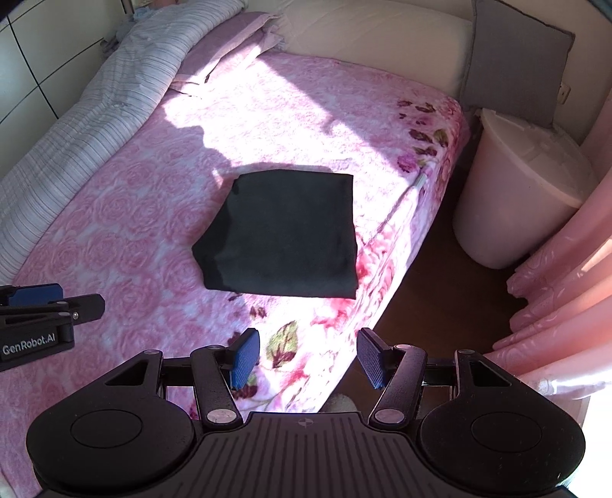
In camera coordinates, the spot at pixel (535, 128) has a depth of 0.64 m.
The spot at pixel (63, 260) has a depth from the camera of 0.55 m.
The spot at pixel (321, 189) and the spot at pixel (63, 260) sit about 0.69 m from each other.
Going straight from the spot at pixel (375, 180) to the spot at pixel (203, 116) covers 0.58 m.
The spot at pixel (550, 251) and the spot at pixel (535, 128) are 0.41 m apart.
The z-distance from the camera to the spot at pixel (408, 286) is 1.01 m.
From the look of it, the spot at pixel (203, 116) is 0.76 m from the camera.
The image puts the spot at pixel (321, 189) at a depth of 0.51 m.
